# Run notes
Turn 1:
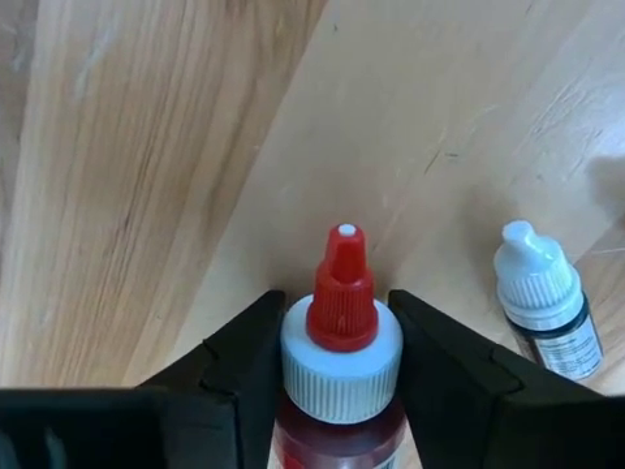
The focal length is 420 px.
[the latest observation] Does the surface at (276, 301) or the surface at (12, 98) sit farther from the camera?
the surface at (276, 301)
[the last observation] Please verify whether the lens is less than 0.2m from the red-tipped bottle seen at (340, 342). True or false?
true
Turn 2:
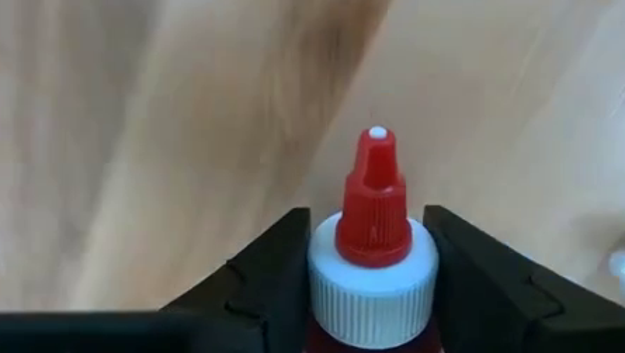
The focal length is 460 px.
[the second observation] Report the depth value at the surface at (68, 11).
0.092m
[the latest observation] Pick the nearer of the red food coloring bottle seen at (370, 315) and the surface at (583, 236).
the red food coloring bottle seen at (370, 315)
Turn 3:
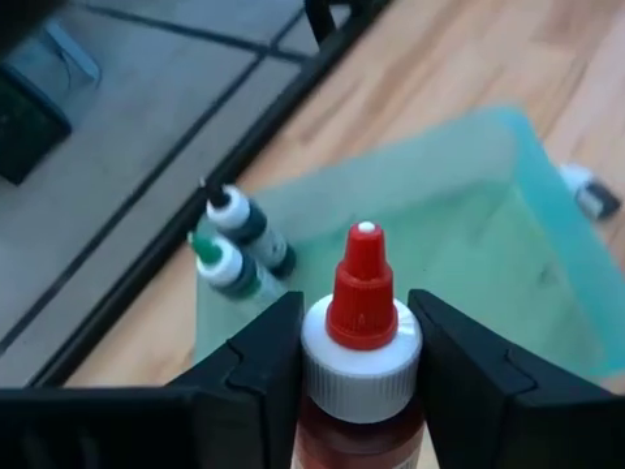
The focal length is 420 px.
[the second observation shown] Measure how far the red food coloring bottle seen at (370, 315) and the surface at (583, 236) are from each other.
0.075m
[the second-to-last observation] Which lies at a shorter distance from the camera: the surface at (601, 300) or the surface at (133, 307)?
the surface at (601, 300)
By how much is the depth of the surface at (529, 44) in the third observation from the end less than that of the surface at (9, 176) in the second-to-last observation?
0.029m
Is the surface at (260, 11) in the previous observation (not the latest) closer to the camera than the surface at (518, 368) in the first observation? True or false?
false
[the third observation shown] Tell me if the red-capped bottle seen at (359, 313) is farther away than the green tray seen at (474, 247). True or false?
false
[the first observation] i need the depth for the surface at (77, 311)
0.105m
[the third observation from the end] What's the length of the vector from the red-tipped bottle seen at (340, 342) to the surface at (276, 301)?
0.020m
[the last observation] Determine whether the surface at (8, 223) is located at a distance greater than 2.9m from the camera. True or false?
false
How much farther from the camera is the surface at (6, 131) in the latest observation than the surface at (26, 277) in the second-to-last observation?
2.129m
